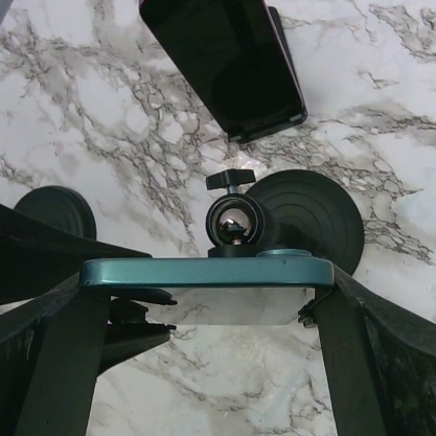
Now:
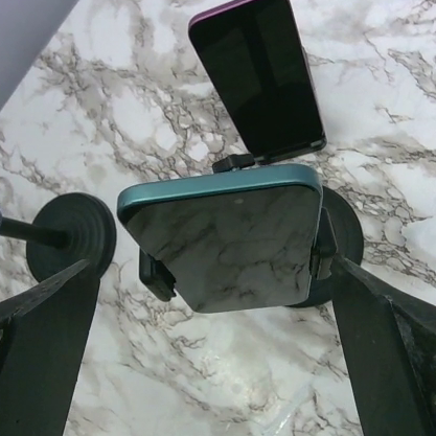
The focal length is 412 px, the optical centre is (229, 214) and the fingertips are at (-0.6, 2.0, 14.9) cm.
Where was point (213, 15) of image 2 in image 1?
out of view
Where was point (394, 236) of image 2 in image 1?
[384, 212]
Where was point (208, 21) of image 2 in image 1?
out of view
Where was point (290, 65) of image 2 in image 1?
[258, 36]
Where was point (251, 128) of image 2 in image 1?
[223, 107]
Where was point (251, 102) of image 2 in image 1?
[219, 80]
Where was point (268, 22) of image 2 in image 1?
out of view
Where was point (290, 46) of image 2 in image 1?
[253, 14]
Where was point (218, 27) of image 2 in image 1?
[169, 3]
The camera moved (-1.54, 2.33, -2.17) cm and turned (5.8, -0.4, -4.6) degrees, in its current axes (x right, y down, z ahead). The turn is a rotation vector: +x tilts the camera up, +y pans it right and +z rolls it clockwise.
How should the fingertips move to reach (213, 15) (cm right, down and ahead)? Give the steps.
Same point in image 1: out of view, so can't triangulate
Estimated depth ≈ 26.7 cm
Right of the camera = (x − centre x) × depth ÷ focal length = (213 − 229) × 26.7 ÷ 412 = -1.0 cm
Down from the camera = (y − centre y) × depth ÷ focal length = (15 − 214) × 26.7 ÷ 412 = -12.9 cm
From the fingertips = (right, down, depth) − fingertips = (-1.0, -12.9, 26.7) − (-0.6, 2.0, 14.9) = (-0.4, -14.9, 11.8) cm
Is that point where the fingertips would close? no
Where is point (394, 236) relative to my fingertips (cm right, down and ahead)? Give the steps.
Same point in image 1: (384, 212)
Lens distortion: small
With the camera's turn undone = (384, 212) rotated by (-5.8, 0.4, 4.6) degrees = (386, 267)
Shift in y = 267 − 236 = 31 px
Pixels from centre = 267 − 214 = 53 px
Depth = (focal length × move down − pixels from centre × move ahead) ÷ shift = (412 × 2.33 − 53 × (-2.17)) ÷ 31 = (959.96 − (-115.01)) ÷ 31 = 1074.97 ÷ 31 = 34.7 cm
Right of the camera = (x − centre x) × depth ÷ focal length = (394 − 229) × 34.7 ÷ 412 = 13.9 cm
Down from the camera = (y − centre y) × depth ÷ focal length = (236 − 214) × 34.7 ÷ 412 = 1.9 cm
From the fingertips = (right, down, depth) − fingertips = (13.9, 1.9, 34.7) − (-0.6, 2.0, 14.9) = (14.5, -0.1, 19.8) cm
Is that point where the fingertips would close? no
